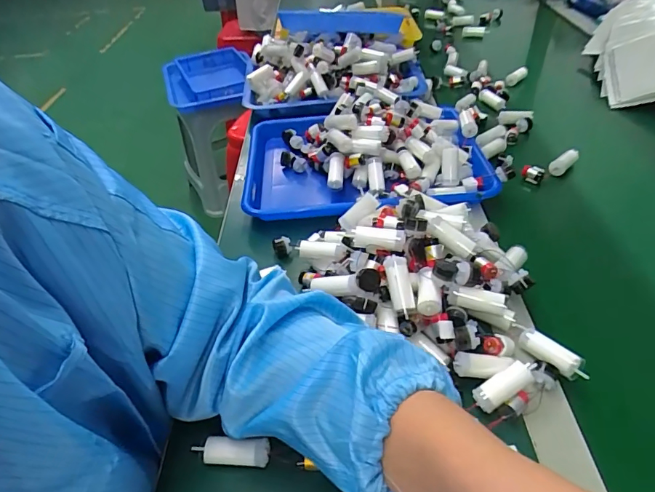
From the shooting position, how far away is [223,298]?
300mm

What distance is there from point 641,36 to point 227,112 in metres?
1.307

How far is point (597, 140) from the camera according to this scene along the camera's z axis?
2.635 feet

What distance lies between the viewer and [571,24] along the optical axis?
1276mm

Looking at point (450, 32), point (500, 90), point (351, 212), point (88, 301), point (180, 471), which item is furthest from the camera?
point (450, 32)

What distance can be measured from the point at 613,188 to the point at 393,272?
2.087 ft

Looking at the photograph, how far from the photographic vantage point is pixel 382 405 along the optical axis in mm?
241

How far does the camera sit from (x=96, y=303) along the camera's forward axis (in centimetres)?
23.1

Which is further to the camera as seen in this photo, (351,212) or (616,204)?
(616,204)

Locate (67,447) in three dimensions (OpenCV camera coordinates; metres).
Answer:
(-0.124, 0.096, 0.209)

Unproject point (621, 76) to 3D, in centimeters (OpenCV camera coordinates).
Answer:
(54.7, -31.5, 81.1)

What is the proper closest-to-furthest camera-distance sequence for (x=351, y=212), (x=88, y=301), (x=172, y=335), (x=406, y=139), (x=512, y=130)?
(x=88, y=301) < (x=172, y=335) < (x=351, y=212) < (x=406, y=139) < (x=512, y=130)

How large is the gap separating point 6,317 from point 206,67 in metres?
1.975

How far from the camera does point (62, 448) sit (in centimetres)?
20.7

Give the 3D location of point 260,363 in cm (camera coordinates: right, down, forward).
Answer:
(-4.6, 8.1, 30.2)

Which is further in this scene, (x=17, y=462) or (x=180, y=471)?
(x=180, y=471)

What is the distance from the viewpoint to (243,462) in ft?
1.101

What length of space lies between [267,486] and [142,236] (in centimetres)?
20.8

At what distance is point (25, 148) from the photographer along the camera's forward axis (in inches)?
8.12

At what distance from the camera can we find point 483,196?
54.8 cm

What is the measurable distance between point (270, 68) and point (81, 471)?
742 mm

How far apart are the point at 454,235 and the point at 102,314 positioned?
0.309 meters
